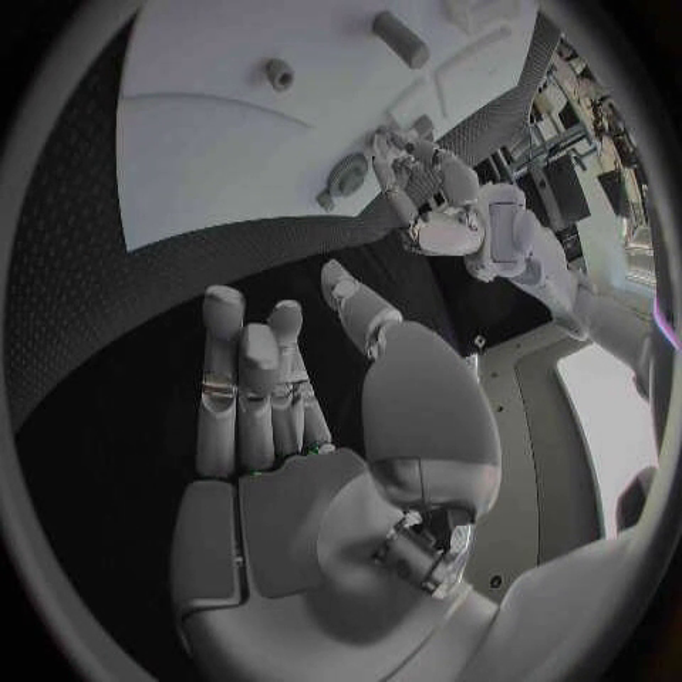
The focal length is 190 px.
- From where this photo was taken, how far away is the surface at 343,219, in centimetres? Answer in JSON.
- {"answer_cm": 36.5}
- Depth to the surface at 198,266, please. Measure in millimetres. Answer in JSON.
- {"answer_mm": 190}
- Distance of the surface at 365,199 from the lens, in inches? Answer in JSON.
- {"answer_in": 12.9}
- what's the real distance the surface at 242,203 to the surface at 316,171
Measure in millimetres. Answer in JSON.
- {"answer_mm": 86}
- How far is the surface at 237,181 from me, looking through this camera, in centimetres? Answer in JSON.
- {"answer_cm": 12.9}
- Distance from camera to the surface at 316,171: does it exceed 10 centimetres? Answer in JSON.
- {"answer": true}
